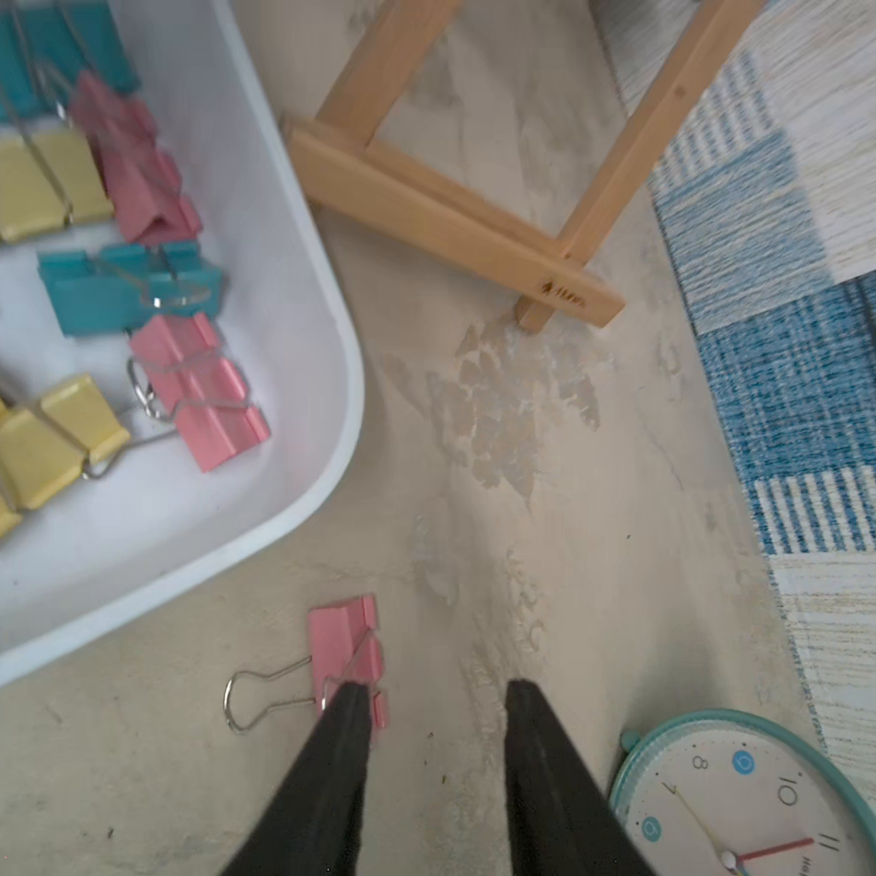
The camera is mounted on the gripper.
Ignoring sideways offset, the storage box at pixel (324, 355) is ahead of the fingertips along the gripper's pointing direction by 103 millimetres.
For the TCP to aim directly at the storage box at pixel (324, 355), the required in-plane correction is 42 millimetres left and 33 millimetres up.
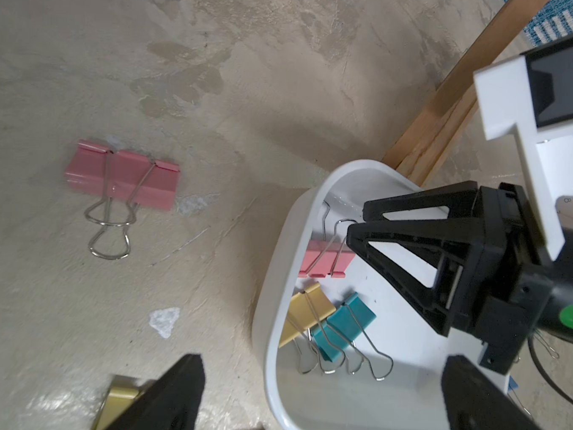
Ignoring sideways offset, the pink clip at pixel (123, 180) is ahead of the fingertips along the gripper's pointing direction by 84 millimetres.
For the TCP to aim directly at the pink clip at pixel (123, 180), the required in-plane correction is 112 millimetres left and 30 millimetres up.
